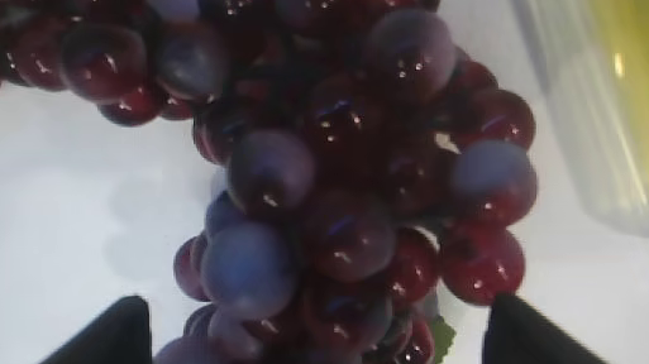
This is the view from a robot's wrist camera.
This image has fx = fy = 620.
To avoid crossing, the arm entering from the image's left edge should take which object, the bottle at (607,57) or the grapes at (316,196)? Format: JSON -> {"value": "the grapes"}
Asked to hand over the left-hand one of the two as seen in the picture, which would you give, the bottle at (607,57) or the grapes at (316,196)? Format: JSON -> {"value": "the grapes"}
